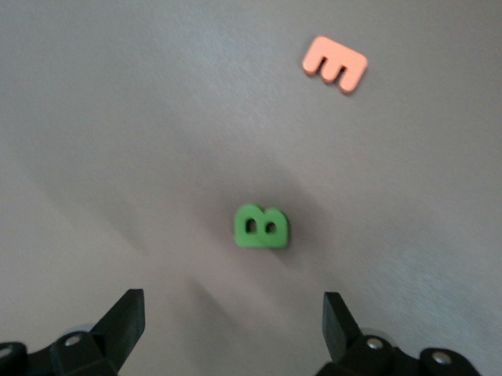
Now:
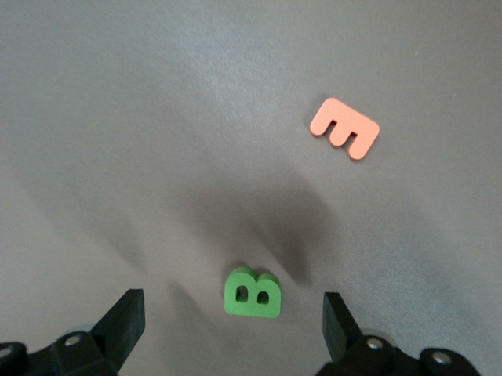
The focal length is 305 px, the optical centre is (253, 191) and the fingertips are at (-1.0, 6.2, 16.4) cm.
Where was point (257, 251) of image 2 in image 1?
[263, 187]
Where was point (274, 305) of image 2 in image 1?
[282, 235]
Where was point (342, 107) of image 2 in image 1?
[331, 44]
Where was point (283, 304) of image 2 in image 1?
[290, 234]
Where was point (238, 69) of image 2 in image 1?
[234, 22]
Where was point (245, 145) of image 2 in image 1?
[245, 89]
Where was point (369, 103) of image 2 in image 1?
[356, 39]
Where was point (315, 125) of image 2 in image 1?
[308, 64]
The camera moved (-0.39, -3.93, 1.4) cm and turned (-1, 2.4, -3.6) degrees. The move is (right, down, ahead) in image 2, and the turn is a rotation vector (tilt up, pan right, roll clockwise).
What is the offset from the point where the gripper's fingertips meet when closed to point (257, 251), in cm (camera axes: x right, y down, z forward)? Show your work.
Same point in image 1: (263, 187)
Lens distortion: small
With the camera's turn undone = (263, 187) rotated by (1, -2.4, 3.6) degrees = (251, 182)
Shift in y = 182 - 251 = -69 px
Pixels from centre = 182 - 191 = -9 px
Depth = (focal length * move down - pixels from centre * move ahead) / shift = (305 * (-3.93) - (-9) * 1.4) / (-69) = (-1198.65 - (-12.6)) / (-69) = -1186.05 / (-69) = 17.2 cm
Right of the camera = (x - centre x) * depth / focal length = (257 - 253) * 17.2 / 305 = 0.2 cm
Down from the camera = (y - centre y) * depth / focal length = (251 - 191) * 17.2 / 305 = 3.4 cm
From the fingertips = (right, down, depth) - fingertips = (0.2, 3.4, 17.2) - (-1.0, 6.2, 16.4) = (1.2, -2.8, 0.8) cm
Between the fingers? no
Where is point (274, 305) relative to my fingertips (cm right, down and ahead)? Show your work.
Same point in image 1: (282, 235)
Lens distortion: small
With the camera's turn undone = (282, 235) rotated by (1, -2.4, 3.6) degrees = (266, 231)
Shift in y = 231 - 305 = -74 px
Pixels from centre = 231 - 191 = 40 px
Depth = (focal length * move down - pixels from centre * move ahead) / shift = (305 * (-3.93) - 40 * 1.4) / (-74) = (-1198.65 - 56) / (-74) = -1254.65 / (-74) = 17.0 cm
Right of the camera = (x - centre x) * depth / focal length = (274 - 253) * 17.0 / 305 = 1.2 cm
Down from the camera = (y - centre y) * depth / focal length = (305 - 191) * 17.0 / 305 = 6.4 cm
From the fingertips = (right, down, depth) - fingertips = (1.2, 6.4, 17.0) - (-1.0, 6.2, 16.4) = (2.2, 0.2, 0.6) cm
Between the fingers? maybe
